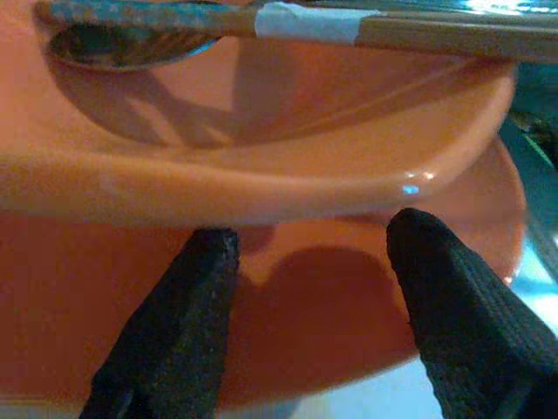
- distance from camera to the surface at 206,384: 7.0 cm
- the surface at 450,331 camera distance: 6.9 cm
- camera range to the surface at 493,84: 7.2 cm
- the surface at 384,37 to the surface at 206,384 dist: 8.1 cm
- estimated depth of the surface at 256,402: 7.9 cm
